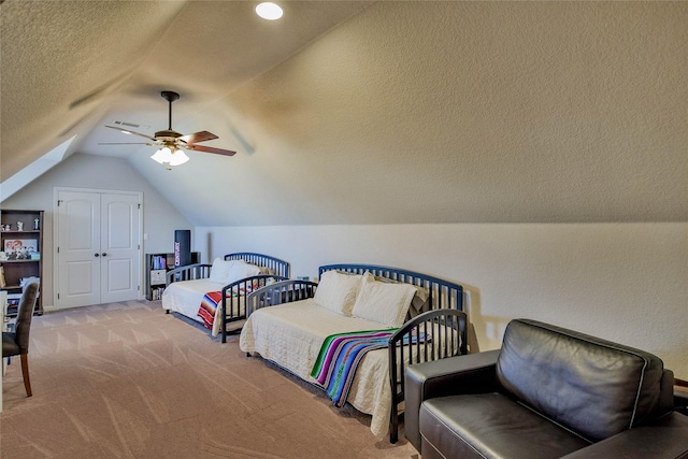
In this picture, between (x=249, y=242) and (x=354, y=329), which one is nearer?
(x=354, y=329)

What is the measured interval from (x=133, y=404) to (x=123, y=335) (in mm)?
2013

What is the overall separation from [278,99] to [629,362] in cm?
284

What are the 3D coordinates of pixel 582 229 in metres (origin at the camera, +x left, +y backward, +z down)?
(-1.64, -2.47, 0.00)

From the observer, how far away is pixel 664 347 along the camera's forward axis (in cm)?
216

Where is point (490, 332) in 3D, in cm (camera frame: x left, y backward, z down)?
(-122, -299, 86)

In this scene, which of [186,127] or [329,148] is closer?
[329,148]

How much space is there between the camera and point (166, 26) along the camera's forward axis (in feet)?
6.84

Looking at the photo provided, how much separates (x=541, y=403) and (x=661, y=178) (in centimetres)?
136

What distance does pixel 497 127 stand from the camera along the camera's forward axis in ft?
7.21

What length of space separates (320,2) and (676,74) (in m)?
1.68

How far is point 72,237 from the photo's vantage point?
5.90 meters

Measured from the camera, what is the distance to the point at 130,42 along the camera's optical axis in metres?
1.96

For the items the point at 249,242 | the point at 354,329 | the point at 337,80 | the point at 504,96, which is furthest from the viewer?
the point at 249,242

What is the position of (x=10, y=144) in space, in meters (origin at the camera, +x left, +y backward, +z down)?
(2.15, -2.32, -0.55)

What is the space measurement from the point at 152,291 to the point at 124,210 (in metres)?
1.54

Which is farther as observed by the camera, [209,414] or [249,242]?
[249,242]

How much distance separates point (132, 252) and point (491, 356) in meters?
6.39

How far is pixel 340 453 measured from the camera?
2.18m

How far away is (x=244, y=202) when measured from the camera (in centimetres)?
517

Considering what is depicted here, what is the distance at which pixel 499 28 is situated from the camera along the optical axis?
1.74 m

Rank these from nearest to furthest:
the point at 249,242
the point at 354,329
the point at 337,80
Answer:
1. the point at 337,80
2. the point at 354,329
3. the point at 249,242

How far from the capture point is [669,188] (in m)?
1.96
